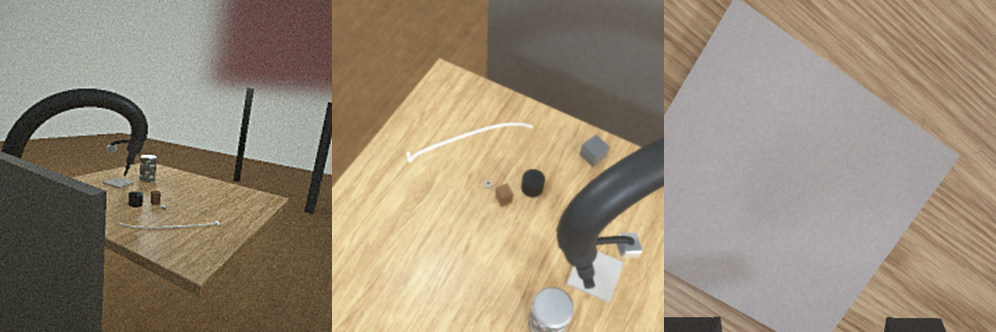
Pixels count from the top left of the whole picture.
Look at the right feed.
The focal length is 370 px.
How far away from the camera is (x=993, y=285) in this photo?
0.151 m

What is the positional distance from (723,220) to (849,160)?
0.049m

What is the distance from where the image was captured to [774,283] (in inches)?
5.28

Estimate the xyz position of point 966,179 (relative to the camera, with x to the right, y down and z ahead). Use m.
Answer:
(0.052, 0.005, 0.143)

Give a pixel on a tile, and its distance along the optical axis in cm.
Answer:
[775,181], 12.8 cm

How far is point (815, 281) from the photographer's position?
5.33 inches

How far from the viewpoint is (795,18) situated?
5.03 inches

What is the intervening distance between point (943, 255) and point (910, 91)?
6.5 centimetres

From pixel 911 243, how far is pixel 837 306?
0.038 meters

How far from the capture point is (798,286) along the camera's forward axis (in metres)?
0.135

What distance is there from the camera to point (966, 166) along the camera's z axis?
0.142 m

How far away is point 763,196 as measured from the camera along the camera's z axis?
12.8 cm

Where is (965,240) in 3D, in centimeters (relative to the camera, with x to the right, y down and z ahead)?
(5.3, 2.9, 14.7)

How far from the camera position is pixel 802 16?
128mm
